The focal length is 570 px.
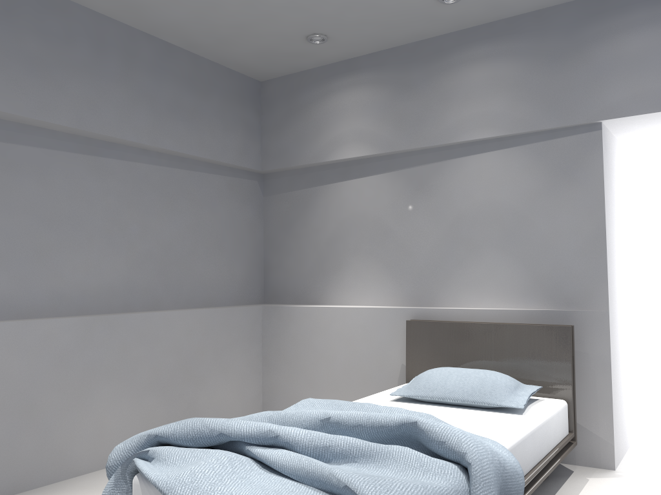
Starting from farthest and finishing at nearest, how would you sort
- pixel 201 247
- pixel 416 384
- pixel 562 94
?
pixel 201 247 → pixel 562 94 → pixel 416 384

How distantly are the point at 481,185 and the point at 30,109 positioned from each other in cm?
272

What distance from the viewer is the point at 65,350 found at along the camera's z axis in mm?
3224

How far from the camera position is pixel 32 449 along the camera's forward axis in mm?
3060

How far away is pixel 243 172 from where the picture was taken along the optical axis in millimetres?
4669

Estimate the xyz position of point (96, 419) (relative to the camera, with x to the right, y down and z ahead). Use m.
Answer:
(-1.37, 1.01, 3.35)

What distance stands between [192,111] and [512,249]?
7.90ft

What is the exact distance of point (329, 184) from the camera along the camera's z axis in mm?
4457

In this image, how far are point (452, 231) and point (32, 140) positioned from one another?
2.64 m

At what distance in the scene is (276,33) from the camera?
383 centimetres

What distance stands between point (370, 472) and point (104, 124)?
2.67 meters

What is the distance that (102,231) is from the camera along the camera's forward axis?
3.61 meters

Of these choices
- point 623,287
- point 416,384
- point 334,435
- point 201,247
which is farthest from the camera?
point 201,247

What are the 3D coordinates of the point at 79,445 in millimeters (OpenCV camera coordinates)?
(-1432, 1130, 3260)

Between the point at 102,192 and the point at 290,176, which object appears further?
the point at 290,176

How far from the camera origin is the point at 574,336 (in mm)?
3363

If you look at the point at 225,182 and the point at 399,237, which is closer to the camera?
the point at 399,237

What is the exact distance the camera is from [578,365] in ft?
11.0

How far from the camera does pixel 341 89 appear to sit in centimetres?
432

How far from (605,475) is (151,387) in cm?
272

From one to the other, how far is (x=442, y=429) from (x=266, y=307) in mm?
2605

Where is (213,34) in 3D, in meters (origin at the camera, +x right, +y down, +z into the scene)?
(-0.79, -1.43, 3.84)

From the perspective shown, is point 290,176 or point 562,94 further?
point 290,176
